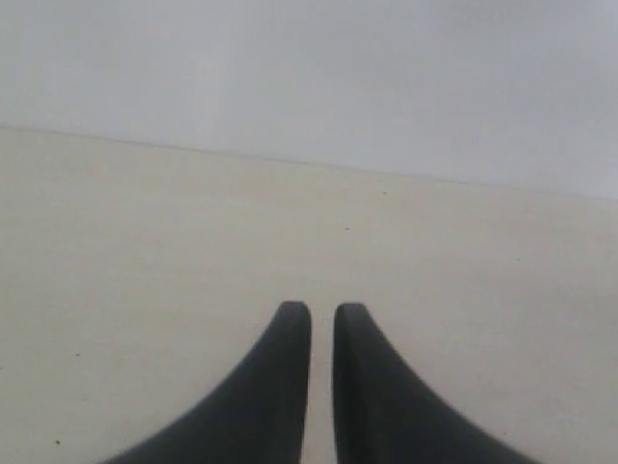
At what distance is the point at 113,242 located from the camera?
516 mm

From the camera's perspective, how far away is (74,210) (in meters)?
0.554

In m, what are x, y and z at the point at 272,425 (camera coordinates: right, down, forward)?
(-0.004, 0.023, 0.072)

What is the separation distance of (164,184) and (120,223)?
0.084 meters

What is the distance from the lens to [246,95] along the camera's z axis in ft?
2.068

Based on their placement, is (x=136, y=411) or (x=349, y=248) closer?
(x=136, y=411)

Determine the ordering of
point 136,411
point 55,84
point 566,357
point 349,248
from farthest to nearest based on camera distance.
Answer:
point 55,84, point 349,248, point 566,357, point 136,411

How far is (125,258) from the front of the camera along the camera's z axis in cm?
49.7

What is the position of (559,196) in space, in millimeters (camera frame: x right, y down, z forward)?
(287, -40, 676)

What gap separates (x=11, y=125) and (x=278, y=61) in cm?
30.9

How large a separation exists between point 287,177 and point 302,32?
15.5 centimetres

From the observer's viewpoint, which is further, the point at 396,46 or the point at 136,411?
the point at 396,46

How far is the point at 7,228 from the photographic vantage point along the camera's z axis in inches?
20.47

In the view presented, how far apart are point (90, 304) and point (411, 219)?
1.016ft

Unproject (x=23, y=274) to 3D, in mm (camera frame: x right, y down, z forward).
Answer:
(-216, 32, 468)

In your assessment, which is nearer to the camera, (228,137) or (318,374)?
(318,374)

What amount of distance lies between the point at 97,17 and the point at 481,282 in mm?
451

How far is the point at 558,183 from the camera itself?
0.662 m

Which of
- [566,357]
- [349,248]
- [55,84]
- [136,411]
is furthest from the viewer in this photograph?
[55,84]

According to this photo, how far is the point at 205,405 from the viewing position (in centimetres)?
7.7

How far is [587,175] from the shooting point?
652 millimetres

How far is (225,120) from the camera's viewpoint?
649 mm

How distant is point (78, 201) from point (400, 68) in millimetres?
340
